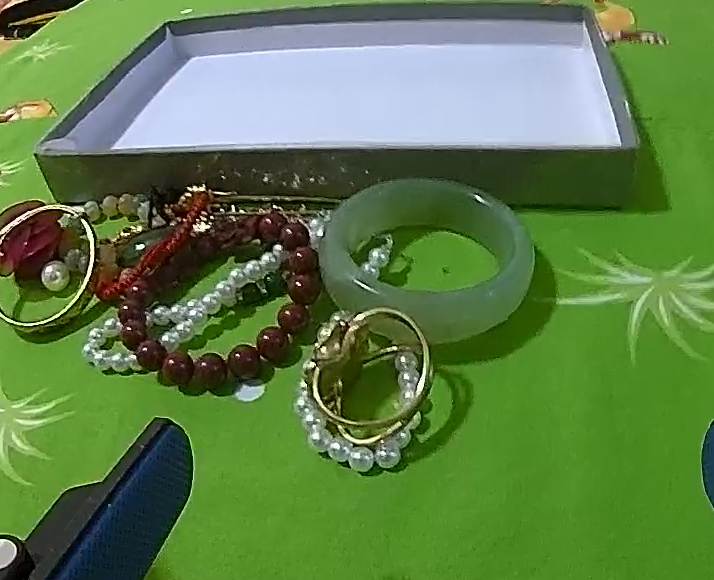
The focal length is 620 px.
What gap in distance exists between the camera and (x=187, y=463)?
0.12 m

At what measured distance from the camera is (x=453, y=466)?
0.584 feet

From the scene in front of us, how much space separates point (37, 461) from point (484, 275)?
0.18m

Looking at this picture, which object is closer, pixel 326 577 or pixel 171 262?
pixel 326 577

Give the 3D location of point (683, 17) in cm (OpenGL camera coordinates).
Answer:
(24.7, 21.1, -39.3)

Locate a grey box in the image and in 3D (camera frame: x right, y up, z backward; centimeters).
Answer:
(345, 181), at (-0.5, 4.6, -26.0)

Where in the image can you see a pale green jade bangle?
(427, 303)

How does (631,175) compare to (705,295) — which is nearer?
(705,295)

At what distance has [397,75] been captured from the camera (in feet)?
1.15

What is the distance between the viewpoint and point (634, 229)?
0.24m

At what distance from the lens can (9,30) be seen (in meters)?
1.12

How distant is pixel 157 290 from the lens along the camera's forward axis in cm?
23.9

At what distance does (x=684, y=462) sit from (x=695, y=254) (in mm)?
97

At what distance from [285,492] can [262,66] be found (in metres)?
0.29

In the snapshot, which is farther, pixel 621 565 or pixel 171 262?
pixel 171 262

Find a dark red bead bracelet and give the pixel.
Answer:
(230, 363)

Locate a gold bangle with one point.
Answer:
(37, 313)

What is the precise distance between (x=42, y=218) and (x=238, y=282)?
111mm

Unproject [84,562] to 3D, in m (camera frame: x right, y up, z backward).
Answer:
(-0.040, -0.039, -0.076)

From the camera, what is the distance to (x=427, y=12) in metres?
0.36

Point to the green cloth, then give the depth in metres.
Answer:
(695, 393), 0.179 metres

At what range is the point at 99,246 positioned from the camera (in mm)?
256
